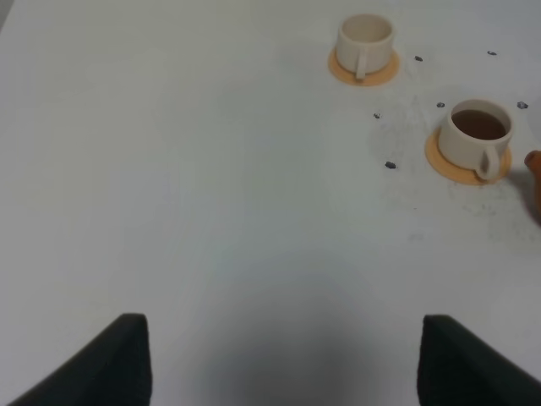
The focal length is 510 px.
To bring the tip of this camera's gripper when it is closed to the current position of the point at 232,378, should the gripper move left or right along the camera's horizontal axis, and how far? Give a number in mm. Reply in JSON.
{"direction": "left", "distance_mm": 31}

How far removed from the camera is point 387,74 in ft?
1.689

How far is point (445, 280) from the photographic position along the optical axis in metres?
0.383

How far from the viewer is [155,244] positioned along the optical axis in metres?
0.402

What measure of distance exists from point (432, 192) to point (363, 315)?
0.130m

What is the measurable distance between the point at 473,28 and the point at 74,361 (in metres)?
0.571

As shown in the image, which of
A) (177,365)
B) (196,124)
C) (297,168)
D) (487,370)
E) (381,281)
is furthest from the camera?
(196,124)

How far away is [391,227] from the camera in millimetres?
410

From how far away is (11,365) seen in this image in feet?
1.140

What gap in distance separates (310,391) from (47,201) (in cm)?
26.0

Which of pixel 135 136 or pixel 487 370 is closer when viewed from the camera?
pixel 487 370

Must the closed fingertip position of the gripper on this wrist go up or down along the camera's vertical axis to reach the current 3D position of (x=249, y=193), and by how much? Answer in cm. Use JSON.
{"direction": "up", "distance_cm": 4.1}

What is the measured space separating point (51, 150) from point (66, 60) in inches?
4.83

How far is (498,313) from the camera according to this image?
36.7 cm

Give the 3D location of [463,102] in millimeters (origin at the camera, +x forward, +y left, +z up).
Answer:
(439, -160, 88)

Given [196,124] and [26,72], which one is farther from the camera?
[26,72]

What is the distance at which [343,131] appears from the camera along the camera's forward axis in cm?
47.2

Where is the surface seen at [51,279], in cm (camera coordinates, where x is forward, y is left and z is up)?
(38.5, 16.6, -5.4)

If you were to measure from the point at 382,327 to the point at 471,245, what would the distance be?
4.00 inches

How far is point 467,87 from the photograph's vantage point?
505 millimetres

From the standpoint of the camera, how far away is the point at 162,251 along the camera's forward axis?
15.66 inches

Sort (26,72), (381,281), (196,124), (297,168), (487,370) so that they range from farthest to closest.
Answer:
(26,72) > (196,124) > (297,168) > (381,281) > (487,370)

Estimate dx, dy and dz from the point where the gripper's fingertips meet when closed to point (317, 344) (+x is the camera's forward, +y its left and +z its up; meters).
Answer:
(0.231, -0.026, -0.065)

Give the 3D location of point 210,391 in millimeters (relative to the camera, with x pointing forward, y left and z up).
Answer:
(337, 42, -121)

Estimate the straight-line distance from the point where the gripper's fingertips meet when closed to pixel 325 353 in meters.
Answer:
0.240

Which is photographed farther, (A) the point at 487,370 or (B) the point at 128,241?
(B) the point at 128,241

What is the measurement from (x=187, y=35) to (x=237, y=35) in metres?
0.054
